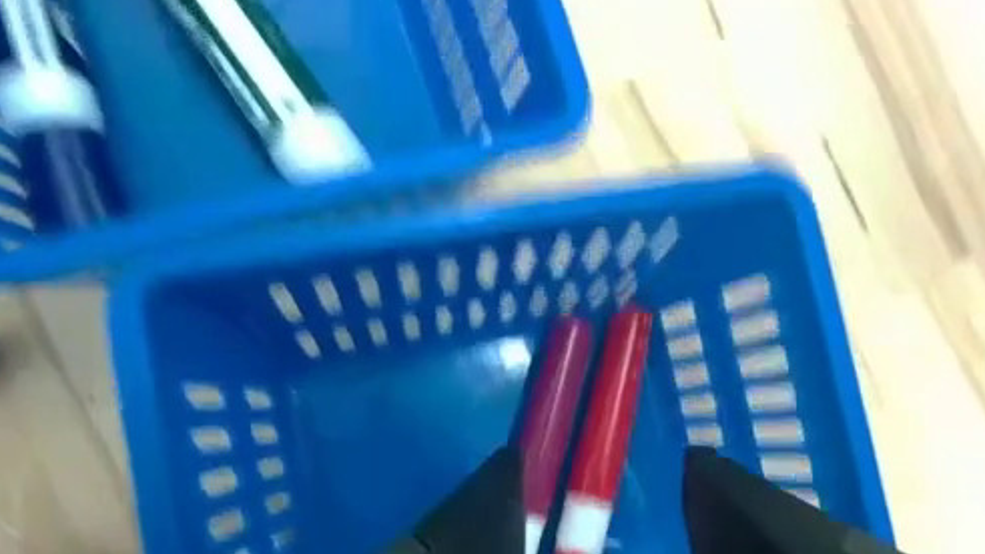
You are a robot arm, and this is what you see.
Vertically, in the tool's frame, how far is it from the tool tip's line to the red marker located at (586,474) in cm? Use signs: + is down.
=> 2.1
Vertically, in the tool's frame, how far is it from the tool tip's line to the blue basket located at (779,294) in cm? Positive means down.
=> -2.5
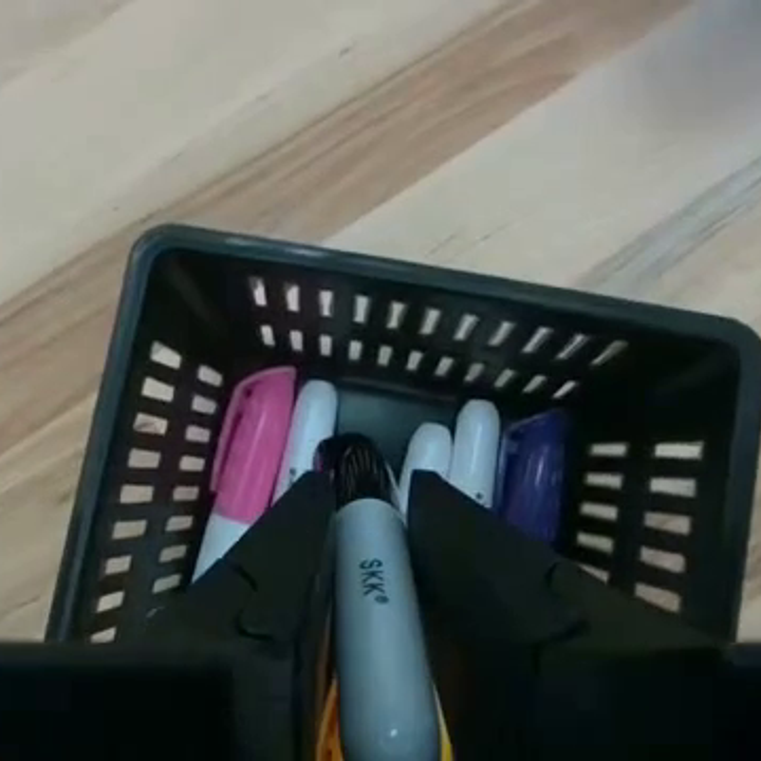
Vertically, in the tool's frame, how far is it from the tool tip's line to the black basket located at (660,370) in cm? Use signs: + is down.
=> -1.3
